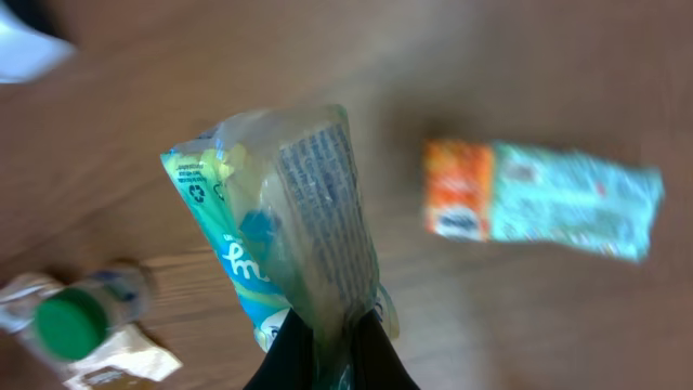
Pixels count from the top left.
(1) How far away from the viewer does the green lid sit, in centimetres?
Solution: approximately 31.3 cm
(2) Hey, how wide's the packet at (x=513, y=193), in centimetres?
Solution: approximately 7.2 cm
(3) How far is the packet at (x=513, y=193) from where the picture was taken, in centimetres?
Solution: approximately 26.7 cm
